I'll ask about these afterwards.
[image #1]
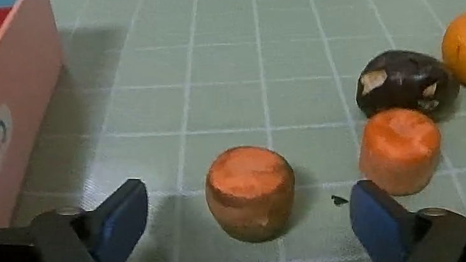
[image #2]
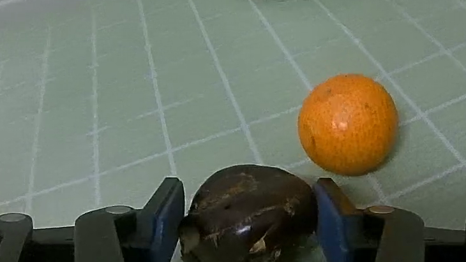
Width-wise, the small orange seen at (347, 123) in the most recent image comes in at 4 cm.
